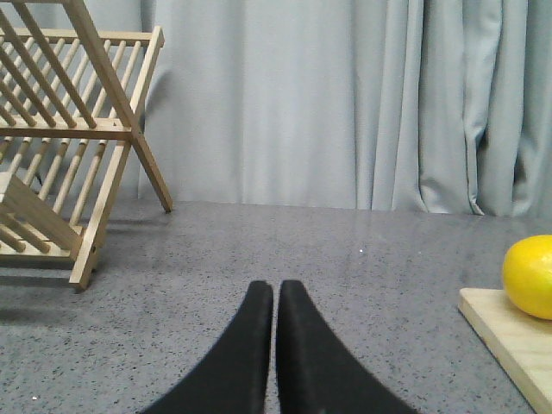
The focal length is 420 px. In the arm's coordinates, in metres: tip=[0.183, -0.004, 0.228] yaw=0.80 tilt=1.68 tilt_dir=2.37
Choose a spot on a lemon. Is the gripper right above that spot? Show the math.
Lemon: pixel (530, 277)
Spot straight below the gripper: below the picture
Offset right in the picture: about 0.191 m
Offset up in the picture: about 0.181 m
Picture right, in the arm's axes = (cos(yaw), sin(yaw)) = (cos(0.80), sin(0.80)) = (0.697, 0.717)
Picture up, in the arm's axes = (-sin(yaw), cos(yaw)) = (-0.717, 0.697)
Move = offset right * picture right + offset up * picture up = 0.191 * (0.697, 0.717) + 0.181 * (-0.717, 0.697) = (0.003, 0.263) m
Goal = tip + move = (0.183, -0.004) + (0.003, 0.263) = (0.186, 0.259) m
Length of the move = sqrt(0.003^2 + 0.263^2) = 0.263 m
Lined up (within 0.02 m)? 0.263 >= 0.02, so no
